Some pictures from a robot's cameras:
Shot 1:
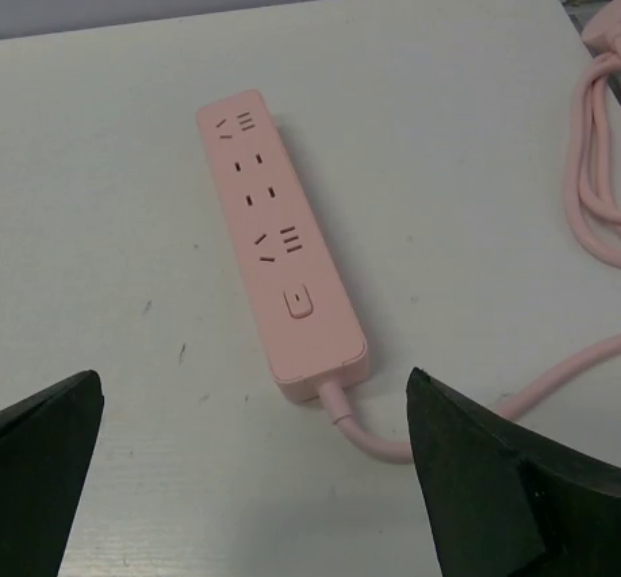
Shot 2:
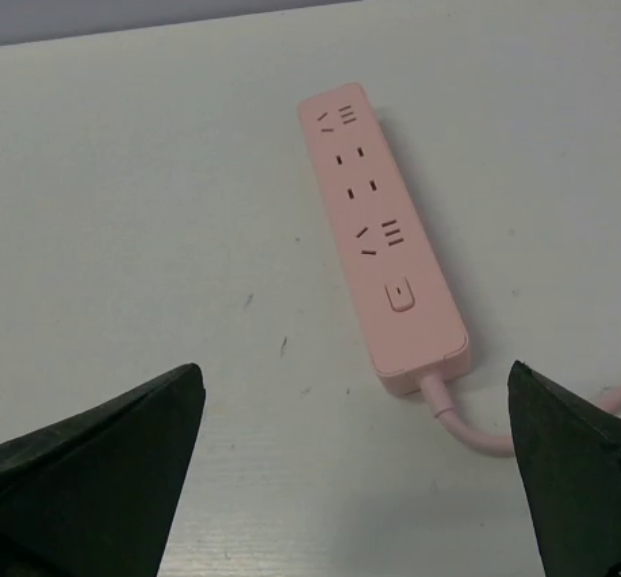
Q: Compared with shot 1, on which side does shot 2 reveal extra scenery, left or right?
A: left
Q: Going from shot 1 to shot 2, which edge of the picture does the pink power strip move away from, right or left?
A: left
